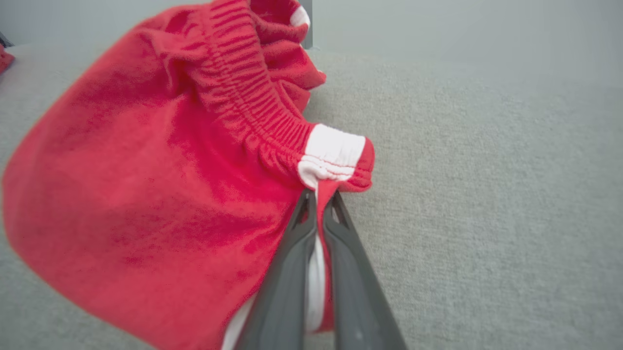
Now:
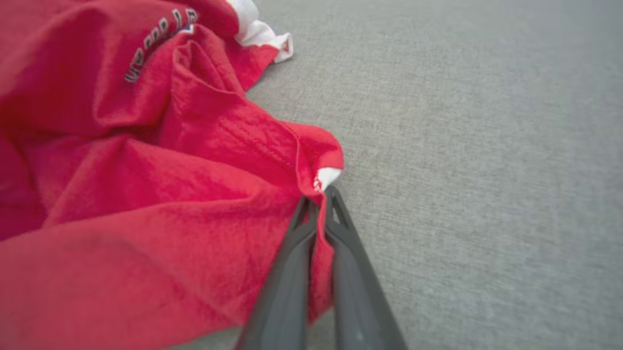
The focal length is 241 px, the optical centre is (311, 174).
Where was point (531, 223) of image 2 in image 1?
[427, 319]
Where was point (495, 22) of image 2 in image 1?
[410, 87]
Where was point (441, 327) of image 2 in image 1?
out of view
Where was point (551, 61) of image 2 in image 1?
[457, 129]
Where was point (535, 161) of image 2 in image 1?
[434, 246]
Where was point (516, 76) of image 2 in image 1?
[423, 148]
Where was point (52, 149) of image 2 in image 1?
out of view
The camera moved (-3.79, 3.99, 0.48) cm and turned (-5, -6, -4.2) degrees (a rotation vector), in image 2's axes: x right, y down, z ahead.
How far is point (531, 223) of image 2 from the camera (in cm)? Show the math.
Match in image 1: (427, 319)
Lens distortion: too large to triangulate
Depth ~ 10.4 cm
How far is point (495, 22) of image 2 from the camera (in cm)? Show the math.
Match in image 1: (410, 87)
Lens distortion: too large to triangulate
Depth ~ 20.2 cm
